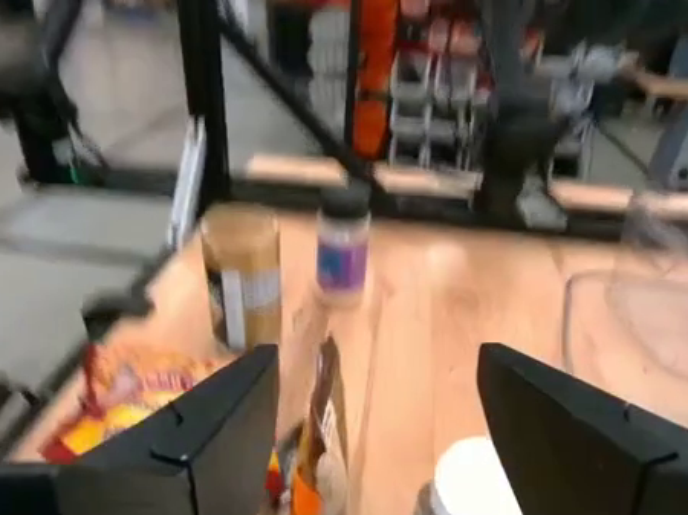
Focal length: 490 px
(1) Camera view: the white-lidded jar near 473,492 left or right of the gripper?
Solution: right
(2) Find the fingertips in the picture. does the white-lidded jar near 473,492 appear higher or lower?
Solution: lower
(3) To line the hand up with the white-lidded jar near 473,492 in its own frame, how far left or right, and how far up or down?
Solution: 4.7 cm to the right, 9.5 cm down
